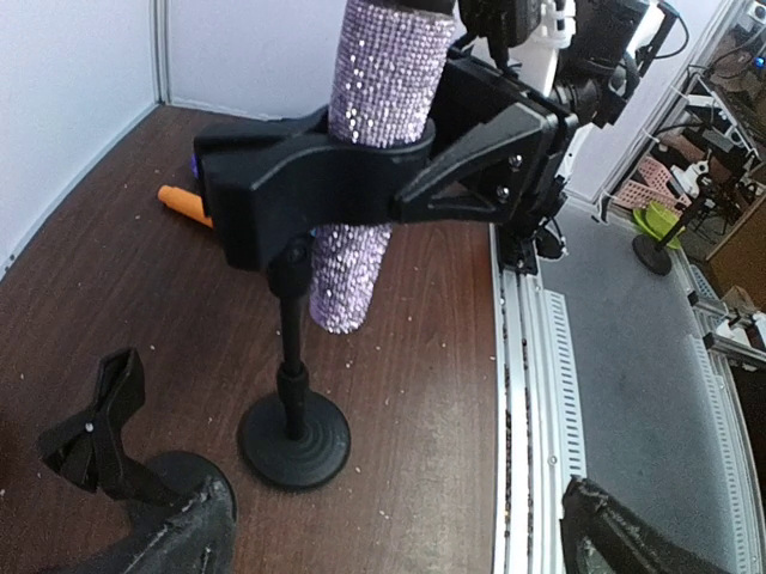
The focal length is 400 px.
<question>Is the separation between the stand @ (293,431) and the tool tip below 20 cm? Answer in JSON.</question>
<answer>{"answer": false}</answer>
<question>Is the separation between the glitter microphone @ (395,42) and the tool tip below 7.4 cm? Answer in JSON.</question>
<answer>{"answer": false}</answer>
